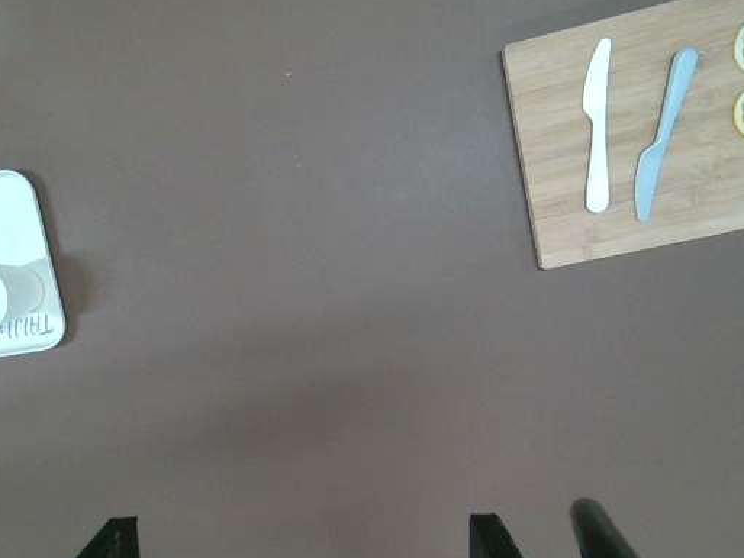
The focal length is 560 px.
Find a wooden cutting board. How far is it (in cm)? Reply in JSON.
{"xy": [722, 183], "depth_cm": 58.3}
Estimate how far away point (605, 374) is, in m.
0.636
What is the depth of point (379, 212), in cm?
63.4
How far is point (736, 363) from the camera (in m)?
0.619
